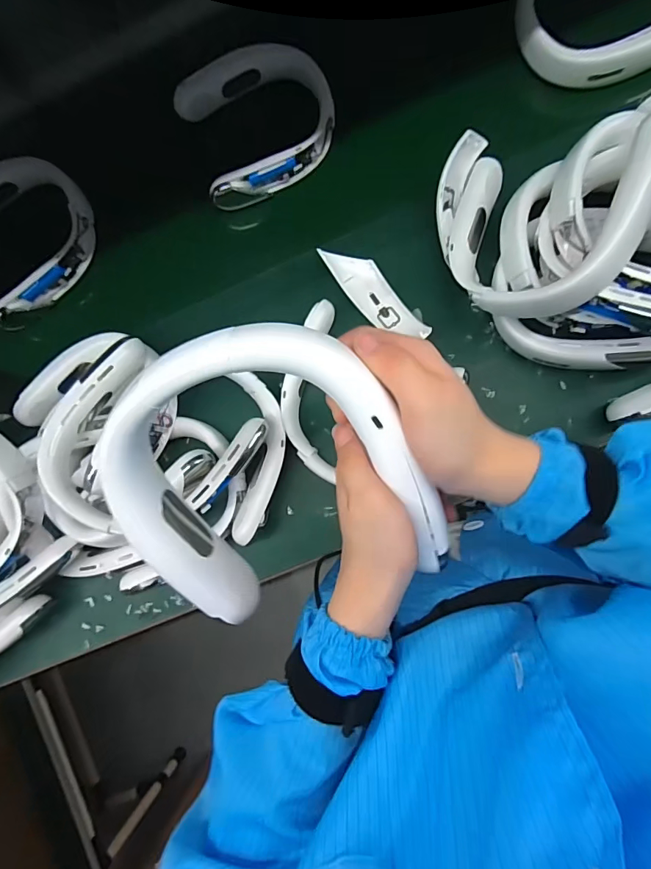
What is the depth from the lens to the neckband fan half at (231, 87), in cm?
60.3
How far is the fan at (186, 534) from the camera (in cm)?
27.1
